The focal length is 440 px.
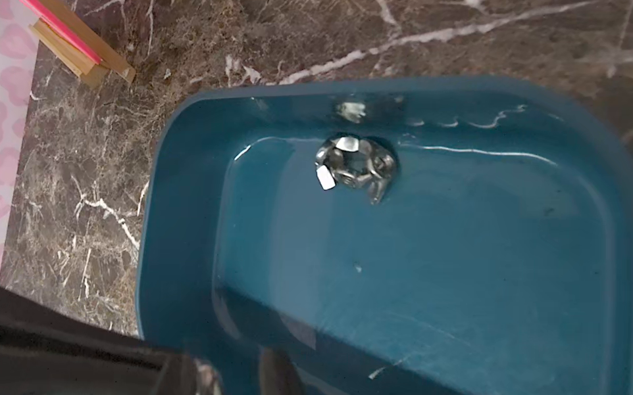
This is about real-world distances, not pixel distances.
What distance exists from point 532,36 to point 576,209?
0.245ft

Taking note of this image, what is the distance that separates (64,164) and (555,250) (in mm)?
505

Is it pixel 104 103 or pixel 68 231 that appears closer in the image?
pixel 104 103

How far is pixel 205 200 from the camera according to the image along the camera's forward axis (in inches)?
12.22

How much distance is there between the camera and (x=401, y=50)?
259 millimetres

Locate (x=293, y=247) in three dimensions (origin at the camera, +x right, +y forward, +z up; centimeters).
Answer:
(-1.8, 29.2, -2.8)

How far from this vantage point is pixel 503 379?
0.226m

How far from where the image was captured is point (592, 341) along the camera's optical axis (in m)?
0.209

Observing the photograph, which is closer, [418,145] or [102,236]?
[418,145]

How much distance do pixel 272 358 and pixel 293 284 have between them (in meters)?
0.199

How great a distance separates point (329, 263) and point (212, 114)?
11.2 centimetres

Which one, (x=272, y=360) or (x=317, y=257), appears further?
(x=317, y=257)

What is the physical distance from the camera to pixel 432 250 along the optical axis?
244 mm

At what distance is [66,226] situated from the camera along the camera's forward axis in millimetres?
486

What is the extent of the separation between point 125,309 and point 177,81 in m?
0.205

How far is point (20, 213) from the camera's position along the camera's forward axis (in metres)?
0.574

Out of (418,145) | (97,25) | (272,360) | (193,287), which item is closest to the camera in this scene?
(272,360)

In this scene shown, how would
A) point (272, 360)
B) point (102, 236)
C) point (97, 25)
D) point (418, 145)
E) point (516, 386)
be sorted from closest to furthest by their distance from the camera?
1. point (272, 360)
2. point (516, 386)
3. point (418, 145)
4. point (102, 236)
5. point (97, 25)

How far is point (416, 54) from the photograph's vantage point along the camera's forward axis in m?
0.255

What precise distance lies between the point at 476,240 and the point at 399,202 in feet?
0.131

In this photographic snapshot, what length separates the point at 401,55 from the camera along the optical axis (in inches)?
10.22

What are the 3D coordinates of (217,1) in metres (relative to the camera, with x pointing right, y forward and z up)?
(-0.084, 0.354, 0.156)

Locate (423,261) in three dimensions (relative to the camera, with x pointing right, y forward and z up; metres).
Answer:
(0.050, 0.246, -0.028)
